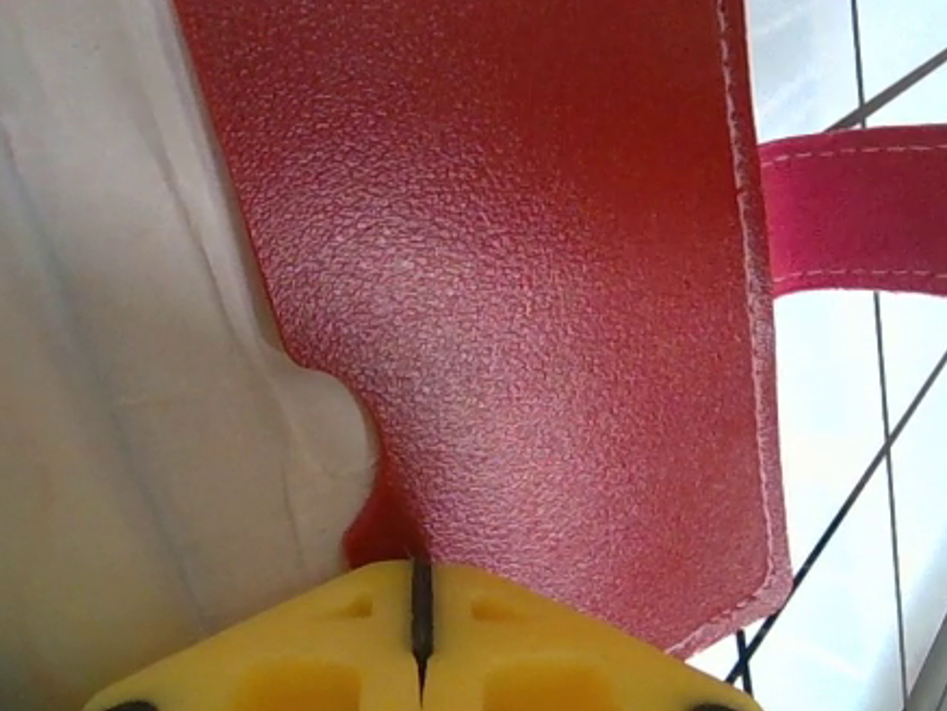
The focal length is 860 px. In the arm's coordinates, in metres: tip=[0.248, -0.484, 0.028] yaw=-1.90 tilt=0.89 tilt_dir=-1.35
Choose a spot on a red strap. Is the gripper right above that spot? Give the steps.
Red strap: at (887, 209)
Going straight down, the gripper lands at: (330, 572)
Error right in the picture ≈ 0.045 m
Error up in the picture ≈ 0.044 m
Picture right, in the arm's axes = (cos(yaw), sin(yaw)) = (cos(-1.90), sin(-1.90)) = (-0.323, -0.946)
Picture up, in the arm's axes = (-sin(yaw), cos(yaw)) = (0.946, -0.323)
Move = error right · picture right + error up · picture up = 0.045 · (-0.323, -0.946) + 0.044 · (0.946, -0.323) = (0.027, -0.057) m
Target = tip + move = (0.248, -0.484) + (0.027, -0.057) = (0.275, -0.541) m
Length of the move = √(0.027² + (-0.057)²) = 0.063 m
Lined up (within 0.02 m)? 0.063 ≥ 0.02, so no
